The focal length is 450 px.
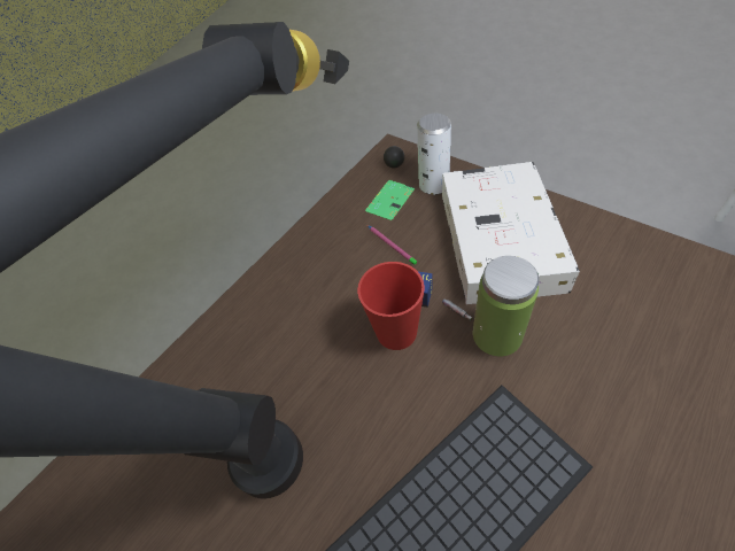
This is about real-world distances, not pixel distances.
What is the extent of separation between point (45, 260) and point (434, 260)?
1895mm

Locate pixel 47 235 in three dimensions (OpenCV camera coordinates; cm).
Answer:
(-15.3, -1.9, 21.6)

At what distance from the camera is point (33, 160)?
0.677 feet

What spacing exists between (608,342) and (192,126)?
21.93 inches

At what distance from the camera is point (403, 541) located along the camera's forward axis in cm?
47.6

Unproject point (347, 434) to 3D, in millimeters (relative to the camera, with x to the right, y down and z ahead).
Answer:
(-25, 200, 566)

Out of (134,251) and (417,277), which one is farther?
(134,251)

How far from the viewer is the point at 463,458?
51.8 cm

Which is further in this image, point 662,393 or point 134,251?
point 134,251

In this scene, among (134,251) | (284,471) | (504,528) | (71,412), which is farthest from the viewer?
(134,251)

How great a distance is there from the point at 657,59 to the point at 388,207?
2.22 metres

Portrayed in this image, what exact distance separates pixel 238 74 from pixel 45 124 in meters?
0.19

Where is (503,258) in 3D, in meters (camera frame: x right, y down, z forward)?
(0.157, -0.019, 0.522)

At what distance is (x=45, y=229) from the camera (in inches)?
8.27

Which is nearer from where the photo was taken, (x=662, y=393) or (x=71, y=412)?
(x=71, y=412)

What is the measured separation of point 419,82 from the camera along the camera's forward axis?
2361mm

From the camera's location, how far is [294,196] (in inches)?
76.96

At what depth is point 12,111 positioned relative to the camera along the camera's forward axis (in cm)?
220.9

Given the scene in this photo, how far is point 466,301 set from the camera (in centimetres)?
64.9

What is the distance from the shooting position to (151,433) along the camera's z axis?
292 millimetres

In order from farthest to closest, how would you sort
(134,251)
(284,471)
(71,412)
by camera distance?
(134,251) → (284,471) → (71,412)

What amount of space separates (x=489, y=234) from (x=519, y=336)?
0.17 m

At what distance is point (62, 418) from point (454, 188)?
0.61m
